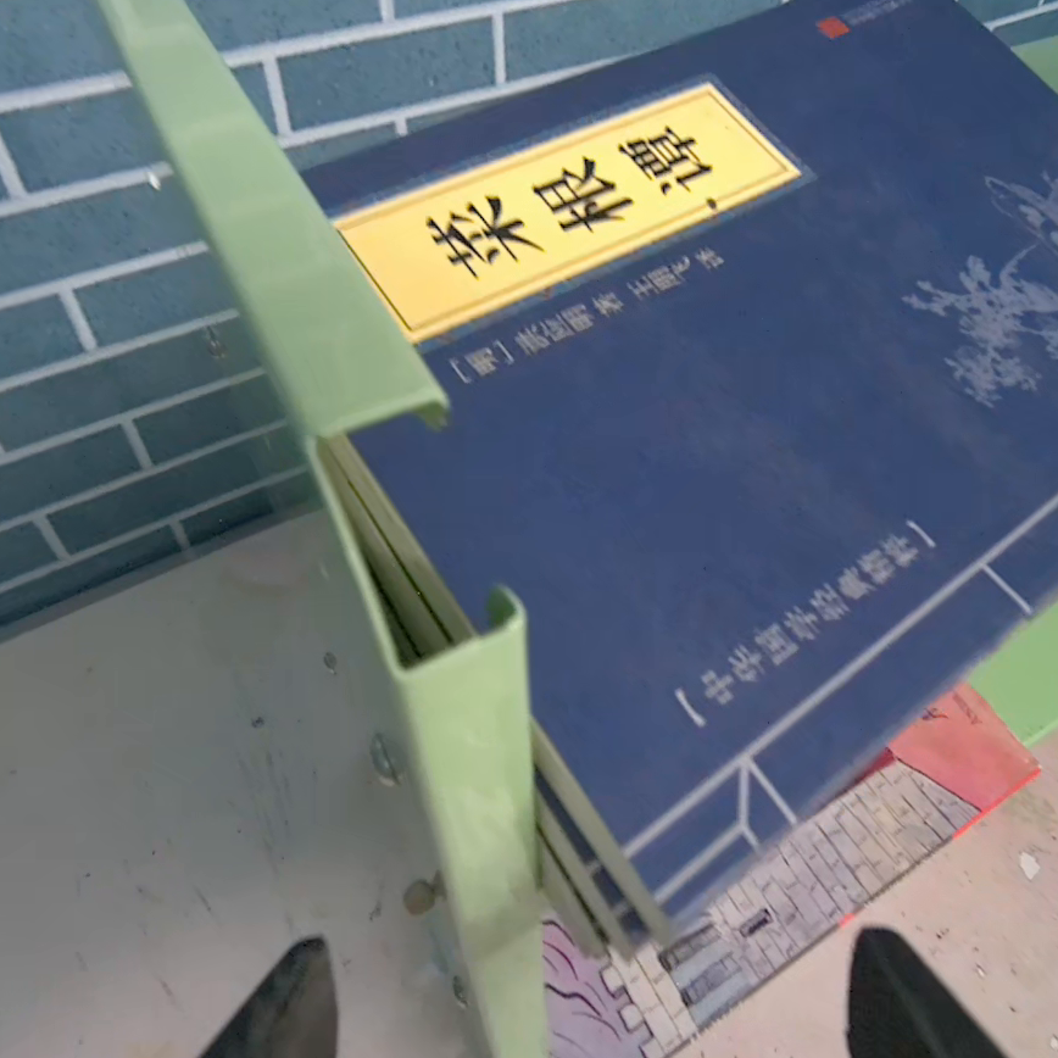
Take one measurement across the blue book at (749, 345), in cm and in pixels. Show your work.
Physical size ≈ 14.2 cm
Endpoints: (533, 91), (1000, 641)
Size in pixels = √((1000 − 533)² + (641 − 91)²) = 722 px
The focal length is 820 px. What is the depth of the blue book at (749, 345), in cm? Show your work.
Distance = focal length × physical size / size in pixels = 820 × 14.2 / 722 = 16.1 cm
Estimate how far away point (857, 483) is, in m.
0.141
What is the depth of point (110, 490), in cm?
49.0
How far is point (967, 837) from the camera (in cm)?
42.0
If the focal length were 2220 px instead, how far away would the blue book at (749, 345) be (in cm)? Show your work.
Distance = focal length × physical size / size in pixels = 2220 × 14.2 / 722 = 43.7 cm
